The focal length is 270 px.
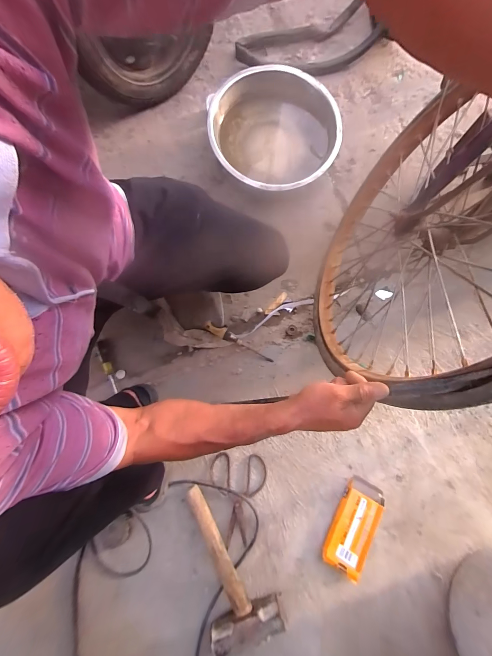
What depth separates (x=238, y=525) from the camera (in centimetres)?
61.2

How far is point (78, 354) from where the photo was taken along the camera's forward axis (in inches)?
11.64

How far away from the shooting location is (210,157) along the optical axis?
2.848ft

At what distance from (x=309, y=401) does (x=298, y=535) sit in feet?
1.397

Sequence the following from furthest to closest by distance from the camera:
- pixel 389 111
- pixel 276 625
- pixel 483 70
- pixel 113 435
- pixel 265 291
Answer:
1. pixel 389 111
2. pixel 265 291
3. pixel 276 625
4. pixel 113 435
5. pixel 483 70

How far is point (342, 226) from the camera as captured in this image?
68.6cm

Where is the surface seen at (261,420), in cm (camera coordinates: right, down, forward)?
(2.1, 12.3, 36.4)

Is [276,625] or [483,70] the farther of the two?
[276,625]

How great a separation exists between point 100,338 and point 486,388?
82.5 cm

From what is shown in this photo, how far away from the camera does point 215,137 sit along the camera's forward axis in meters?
0.772

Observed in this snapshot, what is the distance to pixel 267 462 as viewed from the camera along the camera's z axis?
63.7 cm

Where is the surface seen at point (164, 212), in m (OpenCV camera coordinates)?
(-0.148, -0.209, 0.493)

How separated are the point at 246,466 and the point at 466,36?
70.6 centimetres

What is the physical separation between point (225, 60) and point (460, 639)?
1.642 metres

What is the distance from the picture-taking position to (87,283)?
29.0cm

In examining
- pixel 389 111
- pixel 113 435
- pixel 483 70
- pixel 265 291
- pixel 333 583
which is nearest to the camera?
pixel 483 70

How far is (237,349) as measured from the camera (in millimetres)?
776

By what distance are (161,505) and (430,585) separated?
0.601 metres

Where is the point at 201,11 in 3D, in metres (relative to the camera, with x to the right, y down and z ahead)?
(-0.025, -0.179, 0.155)

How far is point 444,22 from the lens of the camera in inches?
6.87

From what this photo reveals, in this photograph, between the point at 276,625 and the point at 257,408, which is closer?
the point at 257,408

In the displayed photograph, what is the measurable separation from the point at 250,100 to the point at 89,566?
4.219 feet

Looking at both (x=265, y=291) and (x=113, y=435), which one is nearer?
(x=113, y=435)
